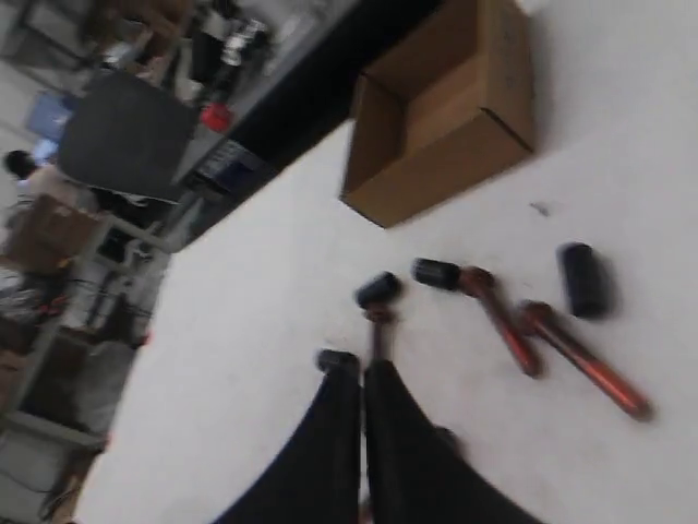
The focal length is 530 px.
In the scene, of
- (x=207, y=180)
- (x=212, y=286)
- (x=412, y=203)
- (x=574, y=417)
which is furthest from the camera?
(x=207, y=180)

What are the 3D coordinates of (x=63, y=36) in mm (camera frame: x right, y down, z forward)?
(-1960, -1398, 3663)

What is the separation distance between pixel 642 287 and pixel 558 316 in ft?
0.141

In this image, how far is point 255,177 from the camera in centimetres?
86.2

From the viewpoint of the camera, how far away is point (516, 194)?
1.122ft

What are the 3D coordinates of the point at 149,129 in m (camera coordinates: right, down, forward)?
(-0.668, -0.374, 1.773)

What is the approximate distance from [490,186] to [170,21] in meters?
3.709

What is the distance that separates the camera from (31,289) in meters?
2.388

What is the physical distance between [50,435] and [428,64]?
242.5cm

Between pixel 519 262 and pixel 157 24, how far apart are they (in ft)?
12.409

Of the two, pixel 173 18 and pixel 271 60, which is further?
pixel 173 18

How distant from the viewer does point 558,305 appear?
0.279 meters

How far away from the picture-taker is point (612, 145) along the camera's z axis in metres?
0.299

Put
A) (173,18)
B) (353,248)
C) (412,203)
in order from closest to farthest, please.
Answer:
1. (412,203)
2. (353,248)
3. (173,18)

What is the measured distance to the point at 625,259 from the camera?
26.0cm

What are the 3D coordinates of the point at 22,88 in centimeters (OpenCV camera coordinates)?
(-232.9, -108.5, 380.7)

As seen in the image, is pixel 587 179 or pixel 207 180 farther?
pixel 207 180

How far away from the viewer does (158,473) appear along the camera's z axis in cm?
57.5

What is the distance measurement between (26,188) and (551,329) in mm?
3946

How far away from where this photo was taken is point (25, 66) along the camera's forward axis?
3.737 m

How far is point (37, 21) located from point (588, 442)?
168.31 inches

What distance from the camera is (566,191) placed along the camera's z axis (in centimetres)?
31.0

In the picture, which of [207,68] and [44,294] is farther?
[44,294]
